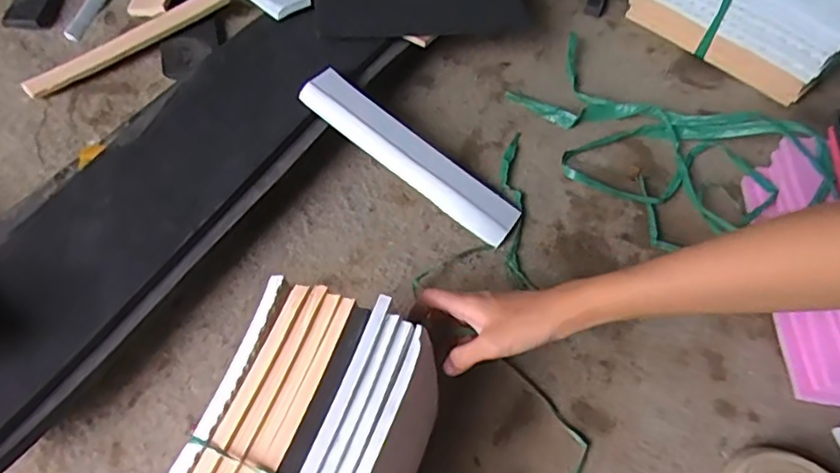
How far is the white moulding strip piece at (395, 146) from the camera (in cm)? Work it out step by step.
Endpoints: (309, 80), (509, 232)
Physical size ≈ 29.0 cm
Apparent size = √((509 - 309)² + (232 - 80)²) = 251 px
Focal length ≈ 600 px
Distance from the camera = focal length · physical size / apparent size = 600 · 29.0 / 251 = 69.3 cm
